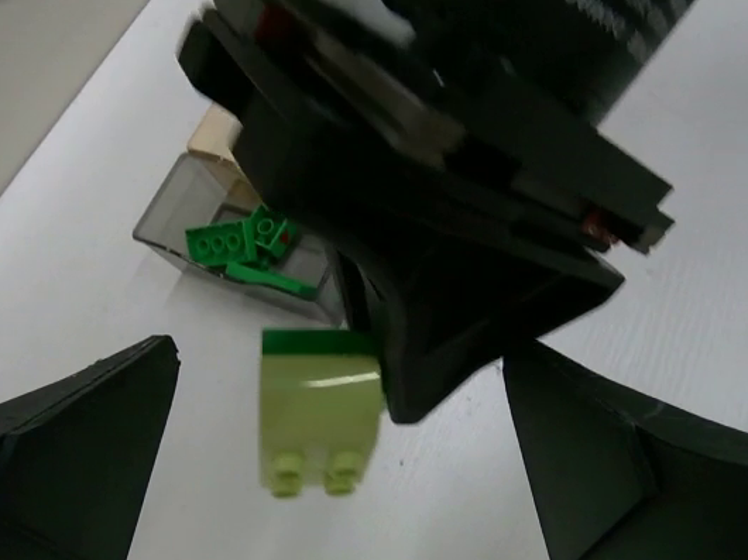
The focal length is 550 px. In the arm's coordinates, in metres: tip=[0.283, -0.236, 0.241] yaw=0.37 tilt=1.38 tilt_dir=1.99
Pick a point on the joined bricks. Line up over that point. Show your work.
Joined bricks: at (314, 422)
Going straight down, the gripper lands at: (444, 475)
Offset right in the picture ≈ -0.008 m
Offset up in the picture ≈ -0.018 m (measured in the arm's xy plane; from this camera angle, the point appears above the landing spot)
Picture right, in the arm's axes = (cos(yaw), sin(yaw)) = (cos(0.37), sin(0.37)) = (0.932, 0.362)
Picture up, in the arm's axes = (-sin(yaw), cos(yaw)) = (-0.362, 0.932)
Move = offset right × picture right + offset up × picture up = -0.008 × (0.932, 0.362) + (-0.018) × (-0.362, 0.932) = (-0.001, -0.020) m
Target = tip + move = (0.283, -0.236) + (-0.001, -0.020) = (0.282, -0.256) m
Distance to move = √((-0.001)² + (-0.020)²) = 0.02002 m
Lined up already (within 0.02 m)? 0.02002 ≥ 0.02, so no
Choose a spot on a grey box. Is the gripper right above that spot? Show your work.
Grey box: at (172, 216)
Going straight down, the gripper lands at: (444, 475)
Offset right in the picture ≈ -0.189 m
Offset up in the picture ≈ 0.193 m
Picture right, in the arm's axes = (cos(yaw), sin(yaw)) = (cos(0.37), sin(0.37)) = (0.932, 0.362)
Picture up, in the arm's axes = (-sin(yaw), cos(yaw)) = (-0.362, 0.932)
Move = offset right × picture right + offset up × picture up = -0.189 × (0.932, 0.362) + 0.193 × (-0.362, 0.932) = (-0.246, 0.111) m
Target = tip + move = (0.283, -0.236) + (-0.246, 0.111) = (0.037, -0.125) m
Distance to move = √((-0.246)² + 0.111²) = 0.270 m
Lined up (within 0.02 m)? 0.270 ≥ 0.02, so no
